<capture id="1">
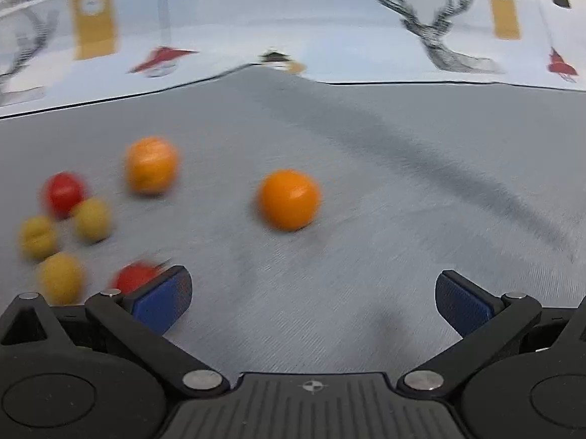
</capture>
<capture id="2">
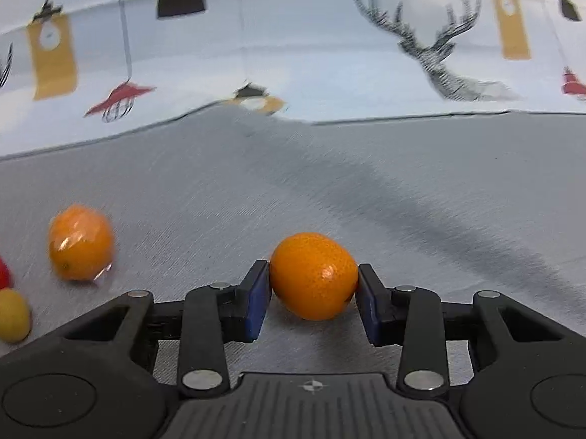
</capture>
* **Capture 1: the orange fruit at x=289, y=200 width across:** 3.8 centimetres.
